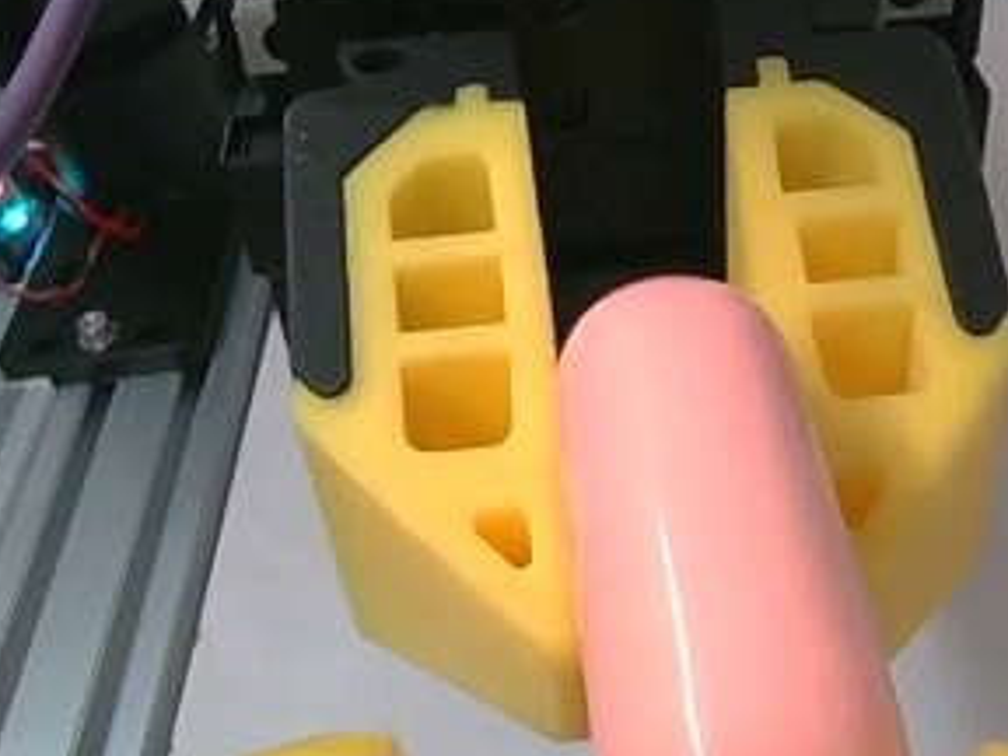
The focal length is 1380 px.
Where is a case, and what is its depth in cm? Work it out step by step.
Location: (729, 659)
Endpoints: (586, 689), (884, 647)
Span in the image = √((884 − 586)² + (689 − 647)²) = 301 px
Real span ≈ 2.1 cm
Depth = focal length × real span ÷ span in the image = 1380 × 2.1 ÷ 301 = 9.6 cm
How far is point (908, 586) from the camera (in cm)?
12.9
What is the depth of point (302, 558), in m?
0.370
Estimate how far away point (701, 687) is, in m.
0.090
